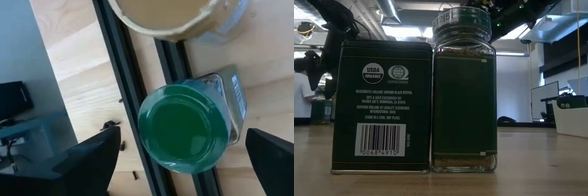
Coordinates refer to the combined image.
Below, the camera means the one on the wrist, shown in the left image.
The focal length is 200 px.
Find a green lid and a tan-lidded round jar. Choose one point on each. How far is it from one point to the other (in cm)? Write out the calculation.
Green lid: at (185, 127), depth ≈ 9.7 cm
Tan-lidded round jar: at (171, 12), depth ≈ 8.3 cm
Difference in the image plane ≈ 5.0 cm
Depth difference = 9.7 − 8.3 = 1.4 cm
Distance = √(difference in the image plane² + depth difference²) = √(5.0² + 1.4²) = 5.2 cm
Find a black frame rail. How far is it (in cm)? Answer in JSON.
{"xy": [126, 82], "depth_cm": 21.9}
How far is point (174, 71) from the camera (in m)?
0.19
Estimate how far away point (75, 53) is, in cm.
26.7
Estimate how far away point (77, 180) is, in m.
0.07
